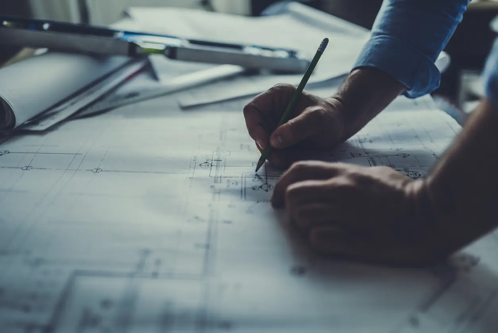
1. Can you estimate how wide the green pencil located at (294, 98) actually is?
0.6 cm.
2. How long is the green pencil located at (294, 98) physically?
17.2 cm.
3. Could you estimate how far the green pencil located at (294, 98) is from the camera?
67.4 cm.
